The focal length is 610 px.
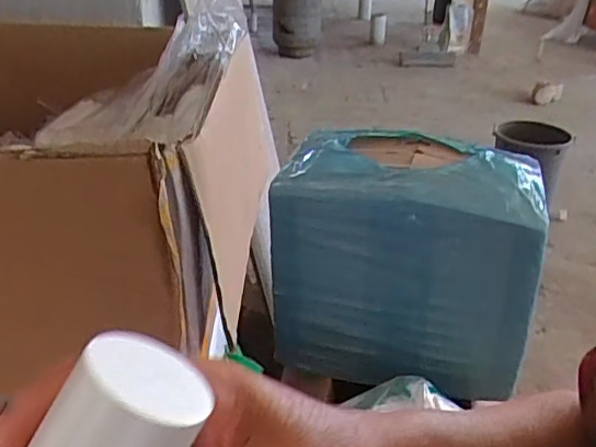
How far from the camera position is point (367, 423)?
0.250 metres

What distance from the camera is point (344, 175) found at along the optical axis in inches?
37.93

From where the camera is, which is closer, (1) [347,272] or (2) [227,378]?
(2) [227,378]

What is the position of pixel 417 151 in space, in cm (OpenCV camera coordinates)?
(20.5, -12.3, 104.5)

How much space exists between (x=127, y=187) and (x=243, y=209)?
0.895ft

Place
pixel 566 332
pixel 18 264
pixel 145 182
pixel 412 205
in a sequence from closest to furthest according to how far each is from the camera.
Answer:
pixel 145 182, pixel 18 264, pixel 412 205, pixel 566 332

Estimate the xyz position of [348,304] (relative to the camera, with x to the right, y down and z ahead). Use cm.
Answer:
(8.4, 13.2, 100.6)

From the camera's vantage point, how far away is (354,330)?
1.028 metres

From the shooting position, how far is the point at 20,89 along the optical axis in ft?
2.553

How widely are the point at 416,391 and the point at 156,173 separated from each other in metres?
0.622

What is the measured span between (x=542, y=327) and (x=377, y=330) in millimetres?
875

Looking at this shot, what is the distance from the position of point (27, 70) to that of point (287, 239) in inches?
17.09

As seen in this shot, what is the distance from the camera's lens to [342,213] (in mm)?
929

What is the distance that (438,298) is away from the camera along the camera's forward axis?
966mm

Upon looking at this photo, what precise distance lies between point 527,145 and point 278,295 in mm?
1445

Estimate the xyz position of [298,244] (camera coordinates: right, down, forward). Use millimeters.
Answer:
(1, 34, 972)

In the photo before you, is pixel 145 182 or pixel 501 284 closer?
pixel 145 182

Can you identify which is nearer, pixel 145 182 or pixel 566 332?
pixel 145 182

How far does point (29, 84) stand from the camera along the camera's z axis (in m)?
0.770

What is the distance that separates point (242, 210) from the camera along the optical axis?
24.98 inches

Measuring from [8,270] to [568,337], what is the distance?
156.4 centimetres

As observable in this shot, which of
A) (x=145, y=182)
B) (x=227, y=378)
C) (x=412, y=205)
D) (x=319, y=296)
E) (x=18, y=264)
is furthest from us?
(x=319, y=296)

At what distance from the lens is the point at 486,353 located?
1003 mm
